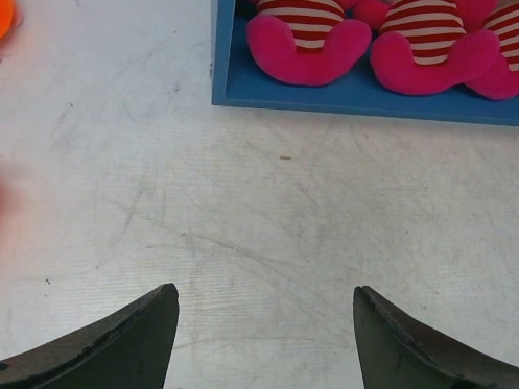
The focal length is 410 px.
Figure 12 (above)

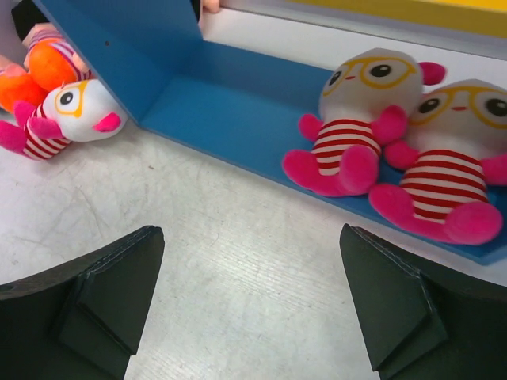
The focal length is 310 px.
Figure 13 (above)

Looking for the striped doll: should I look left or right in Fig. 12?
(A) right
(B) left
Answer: (A) right
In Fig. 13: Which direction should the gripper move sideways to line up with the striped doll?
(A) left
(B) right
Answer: (A) left
